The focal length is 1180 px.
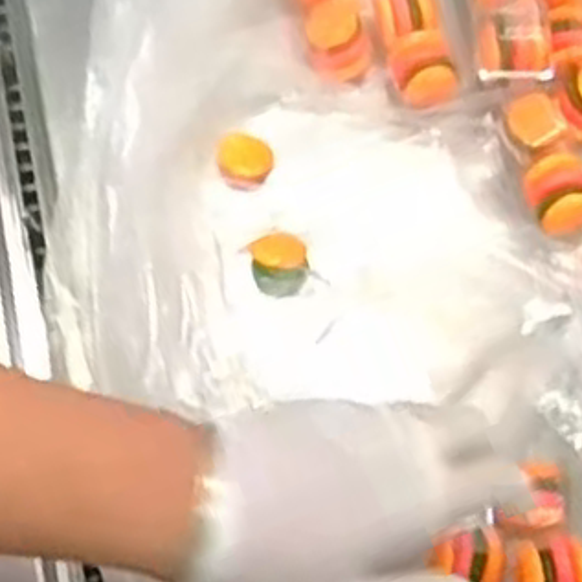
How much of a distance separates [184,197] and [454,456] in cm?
19.0

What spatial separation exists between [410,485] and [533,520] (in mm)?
122

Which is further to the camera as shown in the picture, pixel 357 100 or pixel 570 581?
pixel 357 100

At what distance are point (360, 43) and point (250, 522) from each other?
0.972 ft

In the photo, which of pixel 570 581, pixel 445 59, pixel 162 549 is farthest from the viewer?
pixel 445 59

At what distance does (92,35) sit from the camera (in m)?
0.58

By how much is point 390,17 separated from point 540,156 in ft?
0.36

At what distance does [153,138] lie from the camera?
21.08 inches

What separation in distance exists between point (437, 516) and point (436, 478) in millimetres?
14

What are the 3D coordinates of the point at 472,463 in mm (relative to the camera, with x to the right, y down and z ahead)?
(67, 64, 434)

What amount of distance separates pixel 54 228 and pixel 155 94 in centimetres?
8.8

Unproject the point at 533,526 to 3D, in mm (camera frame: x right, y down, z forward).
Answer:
(108, 104, 520)

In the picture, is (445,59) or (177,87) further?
(445,59)

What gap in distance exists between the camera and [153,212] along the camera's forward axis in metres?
0.54

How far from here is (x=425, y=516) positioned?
0.42m

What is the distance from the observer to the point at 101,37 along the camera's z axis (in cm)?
58.1

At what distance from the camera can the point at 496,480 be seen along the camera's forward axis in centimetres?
43.2

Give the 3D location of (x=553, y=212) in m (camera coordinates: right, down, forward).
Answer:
(0.123, -0.037, 0.553)

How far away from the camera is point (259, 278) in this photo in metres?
0.58

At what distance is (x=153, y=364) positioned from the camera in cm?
50.2

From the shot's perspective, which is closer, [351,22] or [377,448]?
[377,448]

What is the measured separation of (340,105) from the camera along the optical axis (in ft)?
2.03

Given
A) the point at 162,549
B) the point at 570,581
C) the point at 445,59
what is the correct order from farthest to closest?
the point at 445,59, the point at 570,581, the point at 162,549
